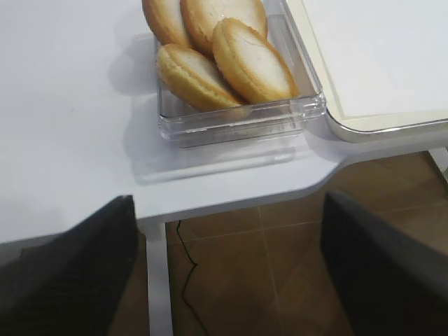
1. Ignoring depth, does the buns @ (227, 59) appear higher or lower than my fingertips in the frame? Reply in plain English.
In the frame, the buns @ (227, 59) appears higher than the fingertips.
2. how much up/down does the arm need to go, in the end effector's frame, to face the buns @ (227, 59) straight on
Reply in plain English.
Move 38 millimetres up.
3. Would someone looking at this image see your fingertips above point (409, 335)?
Yes.
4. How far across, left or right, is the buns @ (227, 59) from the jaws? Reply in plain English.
3 millimetres right, roughly.
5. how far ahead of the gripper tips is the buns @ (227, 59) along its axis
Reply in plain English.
Roughly 185 millimetres ahead of the tips.
